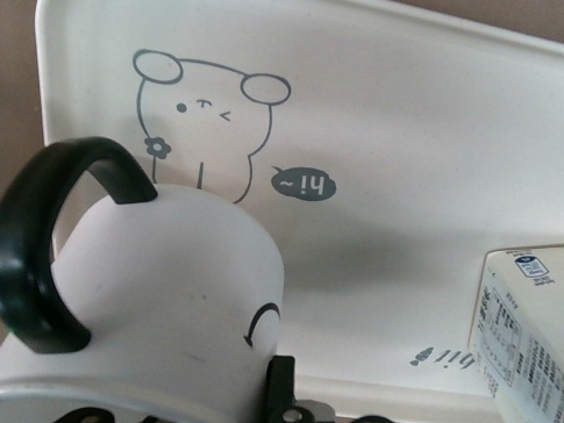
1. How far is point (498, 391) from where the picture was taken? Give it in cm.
21.5 centimeters.
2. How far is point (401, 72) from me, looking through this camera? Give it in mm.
171 millimeters.
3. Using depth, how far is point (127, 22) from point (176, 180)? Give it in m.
0.065 meters.
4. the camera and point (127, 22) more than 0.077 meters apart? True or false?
True.
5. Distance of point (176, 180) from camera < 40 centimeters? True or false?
True.
